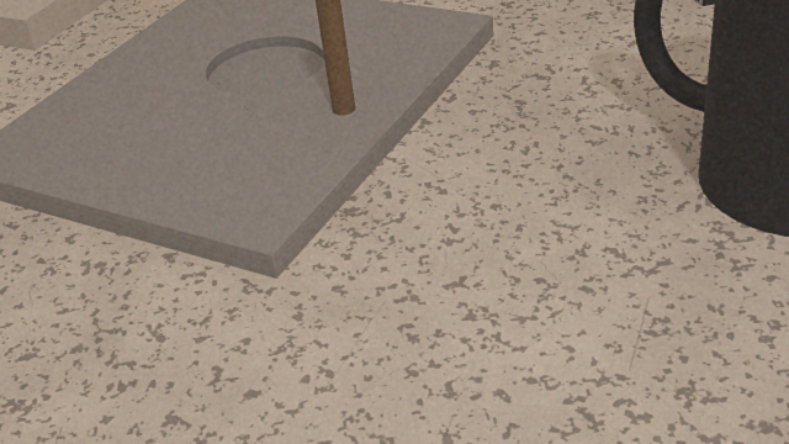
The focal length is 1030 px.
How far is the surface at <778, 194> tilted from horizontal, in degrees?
around 90°
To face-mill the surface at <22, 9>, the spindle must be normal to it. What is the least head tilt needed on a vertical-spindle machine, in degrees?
around 0°
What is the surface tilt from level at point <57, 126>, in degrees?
around 0°
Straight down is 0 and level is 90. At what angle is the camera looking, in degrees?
around 53°
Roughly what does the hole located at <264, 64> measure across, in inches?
around 2 in
